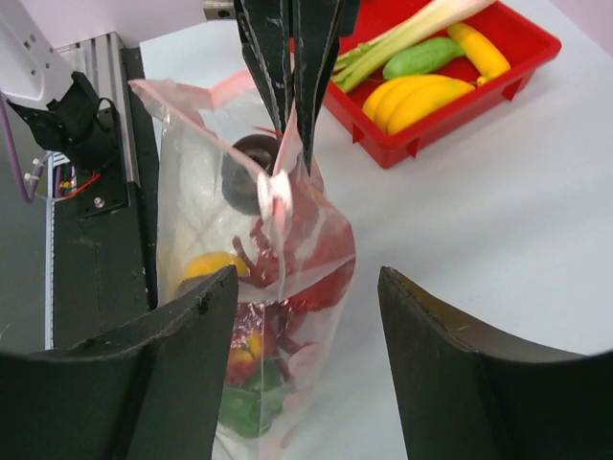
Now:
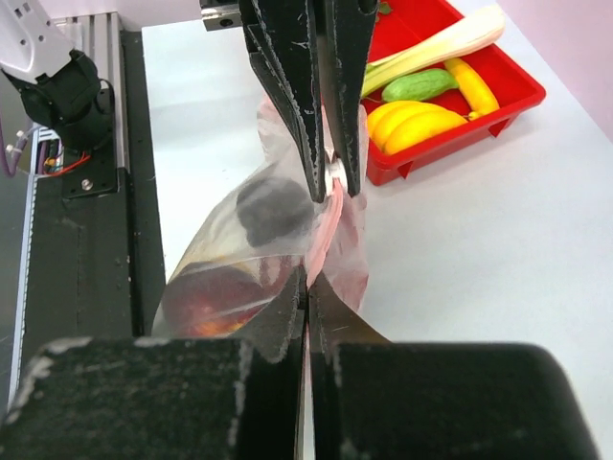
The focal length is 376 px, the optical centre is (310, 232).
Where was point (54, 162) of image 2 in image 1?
[68, 184]
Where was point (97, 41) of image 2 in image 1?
[99, 63]
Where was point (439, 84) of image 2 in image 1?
[442, 54]
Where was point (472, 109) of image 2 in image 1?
[480, 74]
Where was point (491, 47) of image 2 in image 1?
[496, 5]
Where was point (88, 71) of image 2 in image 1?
[88, 90]
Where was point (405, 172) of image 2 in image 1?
[414, 150]
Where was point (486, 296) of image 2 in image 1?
[513, 272]
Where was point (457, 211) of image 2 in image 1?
[474, 185]
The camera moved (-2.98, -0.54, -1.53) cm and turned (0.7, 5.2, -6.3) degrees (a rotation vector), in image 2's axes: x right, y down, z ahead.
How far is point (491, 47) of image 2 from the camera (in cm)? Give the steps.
Match in image 1: (496, 5)
Lens distortion: small
Without the rotation = (496, 5) rotated by (-0.7, -5.2, 6.3) degrees = (476, 39)
Shift in x = 476 - 491 = -15 px
Pixels from centre = 476 - 310 = 166 px
Depth = (focal length * move right - pixels from centre * move ahead) / shift = (376 * (-2.98) - 166 * (-1.53)) / (-15) = (-1120.48 - (-253.98)) / (-15) = -866.5 / (-15) = 57.8 cm
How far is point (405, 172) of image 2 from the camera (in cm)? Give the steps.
Match in image 1: (414, 150)
Lens distortion: small
Without the rotation = (414, 150) rotated by (-0.7, -5.2, 6.3) degrees = (386, 166)
Shift in x = 386 - 405 = -19 px
Pixels from centre = 386 - 310 = 76 px
Depth = (focal length * move right - pixels from centre * move ahead) / shift = (376 * (-2.98) - 76 * (-1.53)) / (-19) = (-1120.48 - (-116.28)) / (-19) = -1004.2 / (-19) = 52.9 cm
